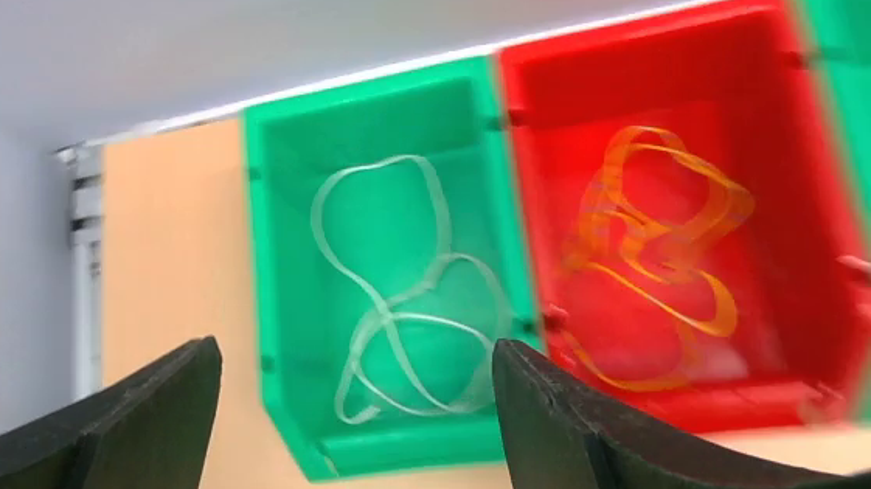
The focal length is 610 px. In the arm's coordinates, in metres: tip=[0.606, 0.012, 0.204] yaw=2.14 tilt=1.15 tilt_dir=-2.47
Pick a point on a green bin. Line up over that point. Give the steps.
Green bin: at (278, 337)
Spot straight below the gripper: (447, 395)
Gap right in the image ≈ -0.066 m
Gap up in the image ≈ 0.023 m
Image right, in the arm's axes = (cos(yaw), sin(yaw)) = (cos(2.14), sin(2.14)) = (-0.539, 0.842)
Image up, in the arm's axes = (-sin(yaw), cos(yaw)) = (-0.842, -0.539)
Move = gap right * image right + gap up * image up = -0.066 * (-0.539, 0.842) + 0.023 * (-0.842, -0.539) = (0.016, -0.068) m
New position = tip + move = (0.606, 0.012) + (0.016, -0.068) = (0.622, -0.056) m
Distance to move = sqrt(0.016^2 + (-0.068)^2) = 0.070 m
Lined up before moving (within 0.02 m)? 0.070 >= 0.02, so no
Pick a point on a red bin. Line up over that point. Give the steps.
Red bin: at (778, 137)
Spot straight below the gripper: (447, 395)
Gap right in the image ≈ 0.151 m
Gap up in the image ≈ 0.098 m
Image right, in the arm's axes = (cos(yaw), sin(yaw)) = (cos(2.14), sin(2.14)) = (-0.539, 0.842)
Image up, in the arm's axes = (-sin(yaw), cos(yaw)) = (-0.842, -0.539)
Move = gap right * image right + gap up * image up = 0.151 * (-0.539, 0.842) + 0.098 * (-0.842, -0.539) = (-0.164, 0.074) m
New position = tip + move = (0.606, 0.012) + (-0.164, 0.074) = (0.442, 0.086) m
Distance to move = sqrt((-0.164)^2 + 0.074^2) = 0.180 m
Lined up before moving (within 0.02 m)? 0.180 >= 0.02, so no
